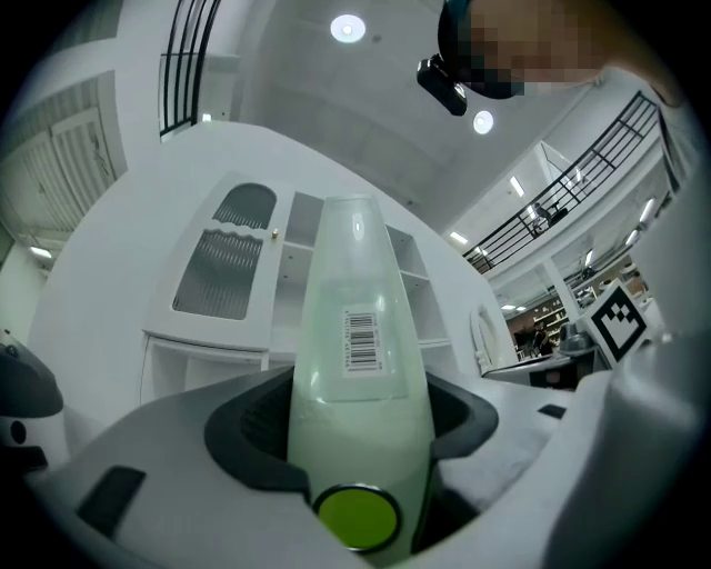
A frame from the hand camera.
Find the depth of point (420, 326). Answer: Around 31.0 in.
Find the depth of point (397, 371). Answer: Around 3.1 in.
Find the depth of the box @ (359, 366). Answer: Around 3.2 in.
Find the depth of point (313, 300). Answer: Around 4.3 in.
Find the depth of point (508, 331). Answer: Around 65.0 in.
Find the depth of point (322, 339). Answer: Around 3.7 in.
